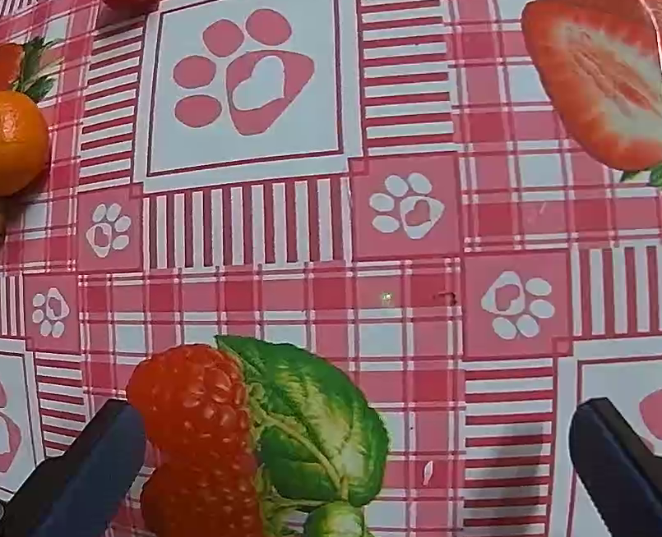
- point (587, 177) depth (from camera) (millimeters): 124
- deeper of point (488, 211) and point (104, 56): point (104, 56)
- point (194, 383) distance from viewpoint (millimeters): 149
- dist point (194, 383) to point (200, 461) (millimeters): 25
